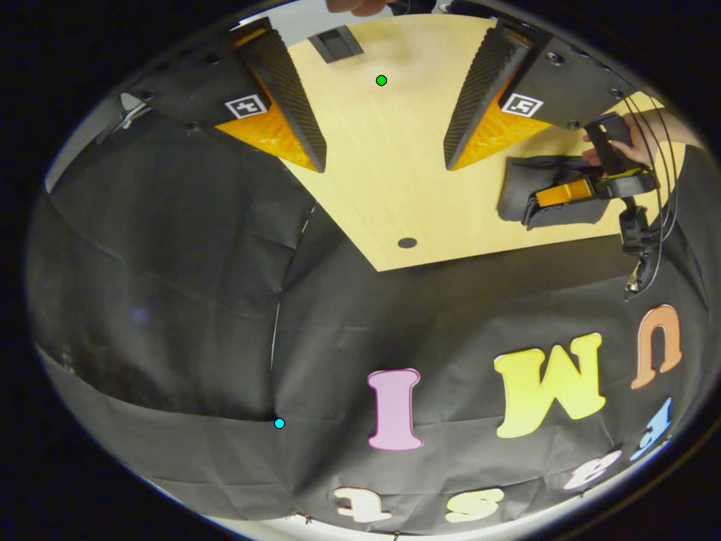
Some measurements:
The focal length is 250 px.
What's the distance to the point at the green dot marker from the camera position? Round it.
Depth: 23cm.
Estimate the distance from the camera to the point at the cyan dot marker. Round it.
The depth is 64cm.
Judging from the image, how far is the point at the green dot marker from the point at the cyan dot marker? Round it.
roughly 102cm
